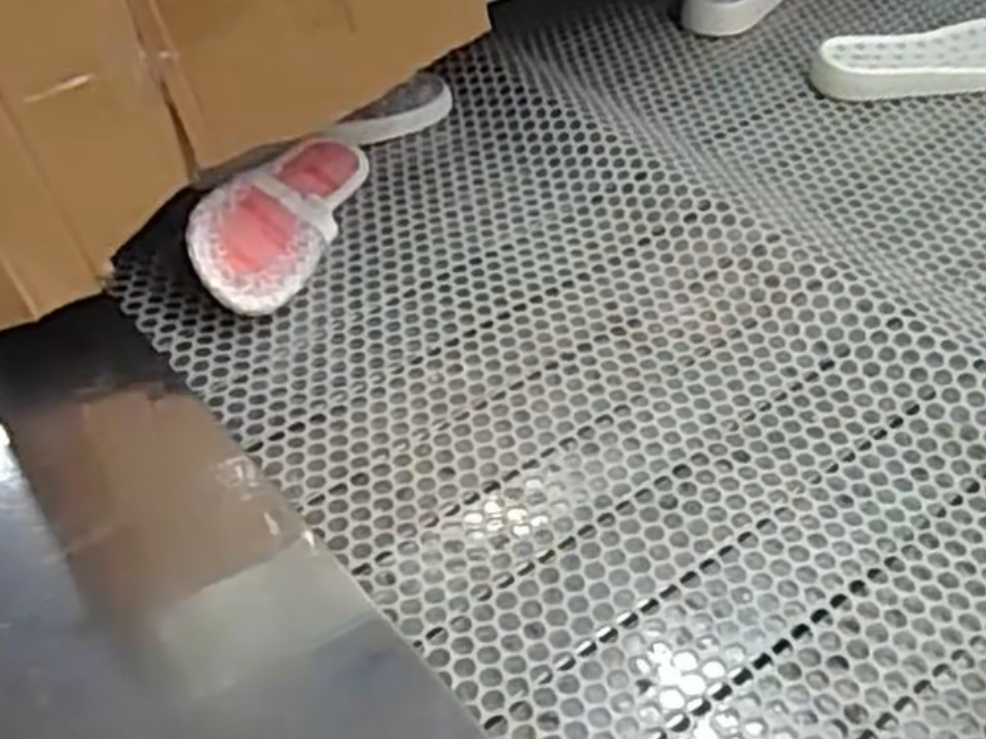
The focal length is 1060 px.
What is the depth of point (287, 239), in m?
0.79
